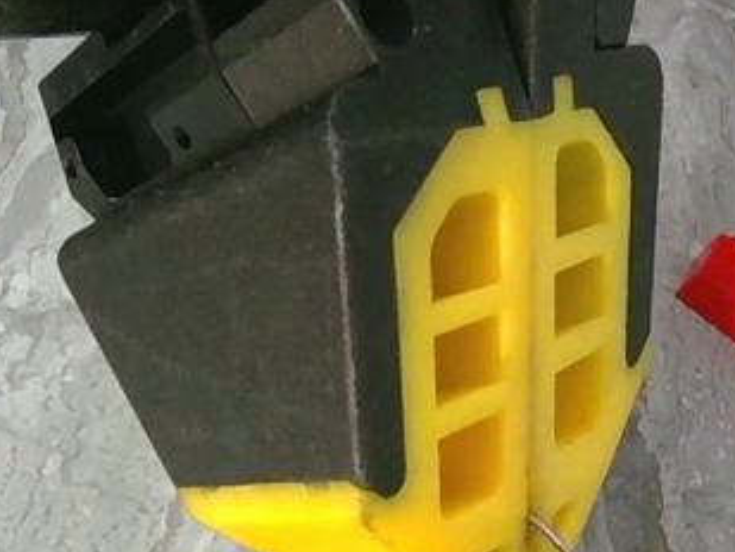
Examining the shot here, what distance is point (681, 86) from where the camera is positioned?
47.6cm

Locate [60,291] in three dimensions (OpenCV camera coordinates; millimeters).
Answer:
(-95, 5, 300)

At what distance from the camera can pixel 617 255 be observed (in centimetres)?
10.7

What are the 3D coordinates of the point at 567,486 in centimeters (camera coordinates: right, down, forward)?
(2.4, 2.5, 10.8)

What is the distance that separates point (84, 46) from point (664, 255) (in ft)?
1.091

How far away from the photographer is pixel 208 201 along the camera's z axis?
9.1cm

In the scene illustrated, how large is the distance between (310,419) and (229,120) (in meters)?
0.031

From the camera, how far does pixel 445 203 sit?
0.280 ft

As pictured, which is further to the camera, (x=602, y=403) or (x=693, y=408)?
(x=693, y=408)

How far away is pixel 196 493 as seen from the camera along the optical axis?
10.9cm

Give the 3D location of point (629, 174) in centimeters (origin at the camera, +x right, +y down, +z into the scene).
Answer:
(3.1, -1.2, 10.6)

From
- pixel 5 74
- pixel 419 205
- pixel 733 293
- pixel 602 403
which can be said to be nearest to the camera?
pixel 419 205

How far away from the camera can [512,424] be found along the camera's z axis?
3.87 inches

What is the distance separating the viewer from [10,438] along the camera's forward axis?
270 mm

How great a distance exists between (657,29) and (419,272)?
0.462 m

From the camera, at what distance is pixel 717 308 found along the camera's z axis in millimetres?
379

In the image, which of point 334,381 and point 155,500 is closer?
point 334,381

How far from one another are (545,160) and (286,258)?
2.9 cm

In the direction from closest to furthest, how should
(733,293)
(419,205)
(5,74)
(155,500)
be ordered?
(419,205)
(155,500)
(5,74)
(733,293)

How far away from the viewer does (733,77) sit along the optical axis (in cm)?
49.8

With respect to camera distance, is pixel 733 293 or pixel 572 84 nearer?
pixel 572 84

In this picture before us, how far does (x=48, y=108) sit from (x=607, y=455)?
3.26 inches
